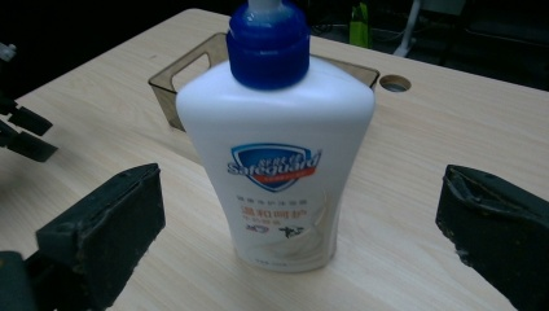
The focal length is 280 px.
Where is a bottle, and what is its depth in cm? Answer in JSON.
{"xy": [275, 110], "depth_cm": 12.4}
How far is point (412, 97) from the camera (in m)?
0.43
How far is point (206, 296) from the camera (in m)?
0.26
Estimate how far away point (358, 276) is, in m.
0.26
